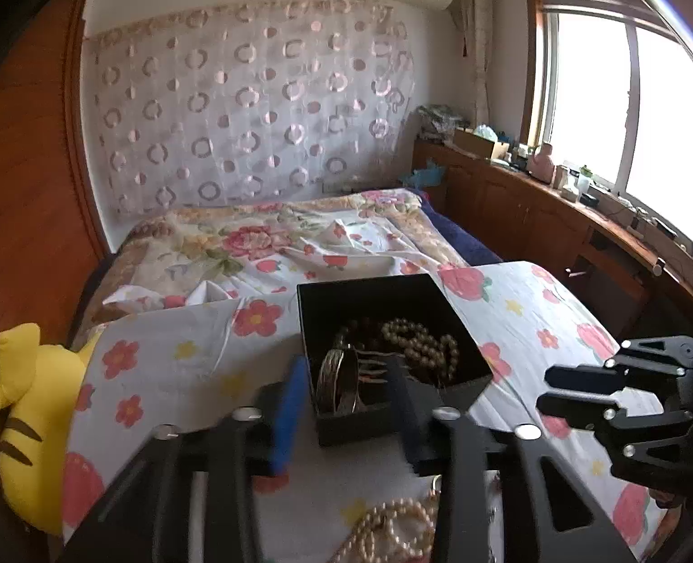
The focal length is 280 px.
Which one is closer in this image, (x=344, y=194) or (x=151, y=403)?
(x=151, y=403)

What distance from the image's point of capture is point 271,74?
1386 millimetres

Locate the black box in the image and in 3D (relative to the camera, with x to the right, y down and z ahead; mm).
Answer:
(383, 287), at (35, 5, 258)

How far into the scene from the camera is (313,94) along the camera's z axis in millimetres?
1559

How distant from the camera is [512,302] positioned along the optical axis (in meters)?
0.324

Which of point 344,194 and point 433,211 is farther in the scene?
point 344,194

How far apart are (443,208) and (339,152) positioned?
0.846 meters

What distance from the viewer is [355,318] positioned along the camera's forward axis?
0.266m

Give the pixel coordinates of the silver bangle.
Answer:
(338, 382)

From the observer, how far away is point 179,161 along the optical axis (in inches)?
58.90

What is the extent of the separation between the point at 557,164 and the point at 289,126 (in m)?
1.732

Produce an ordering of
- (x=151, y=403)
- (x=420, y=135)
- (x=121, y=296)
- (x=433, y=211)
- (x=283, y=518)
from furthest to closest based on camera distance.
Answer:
(x=420, y=135) > (x=433, y=211) > (x=121, y=296) > (x=151, y=403) > (x=283, y=518)

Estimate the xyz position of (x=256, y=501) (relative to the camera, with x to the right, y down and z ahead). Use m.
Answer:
(-0.062, 0.150, 0.139)

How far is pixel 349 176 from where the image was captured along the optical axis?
199.4cm

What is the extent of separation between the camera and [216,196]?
174.5 cm

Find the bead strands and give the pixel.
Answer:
(419, 341)

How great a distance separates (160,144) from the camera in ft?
4.491

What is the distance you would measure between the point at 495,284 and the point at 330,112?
1796 millimetres

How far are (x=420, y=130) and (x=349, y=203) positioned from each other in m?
1.236

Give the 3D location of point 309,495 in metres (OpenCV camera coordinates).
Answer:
(-0.026, 0.146, 0.147)
